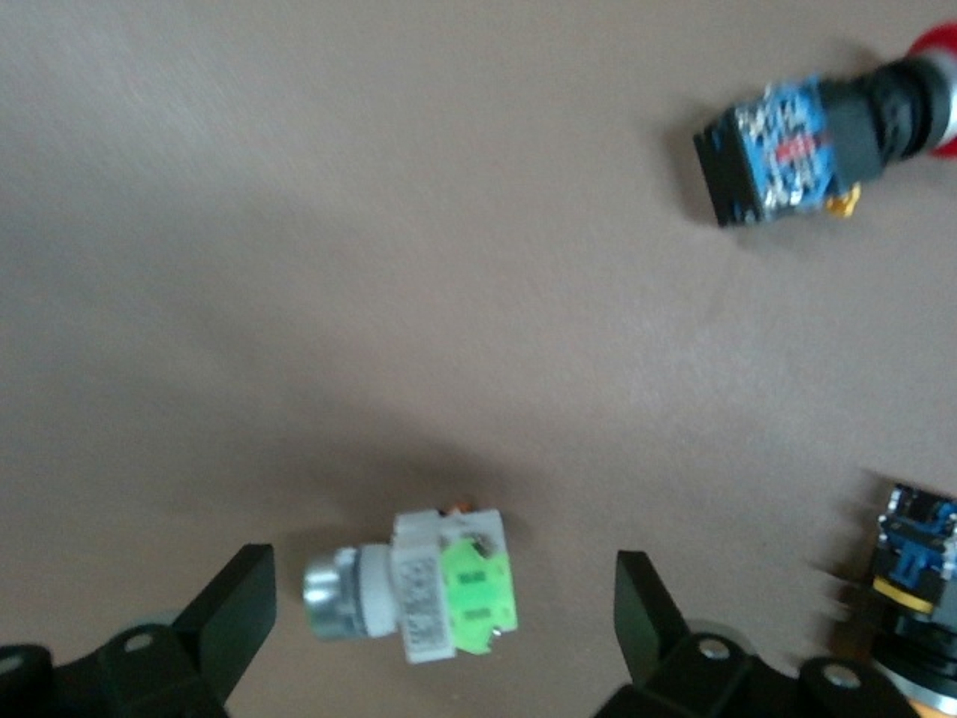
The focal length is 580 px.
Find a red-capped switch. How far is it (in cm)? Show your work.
Position in the image: (814, 127)
Opposite edges: (820, 77), (859, 189)
Size in the image = sqrt((859 - 820)**2 + (189 - 77)**2) = 119 px
Real size ~ 3.3 cm
Depth = focal length * real size / size in the image = 580 * 3.3 / 119 = 16.1 cm
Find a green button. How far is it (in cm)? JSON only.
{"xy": [432, 599], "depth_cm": 16.5}
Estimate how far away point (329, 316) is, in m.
0.185
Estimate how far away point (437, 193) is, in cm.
18.3
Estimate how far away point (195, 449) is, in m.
0.187
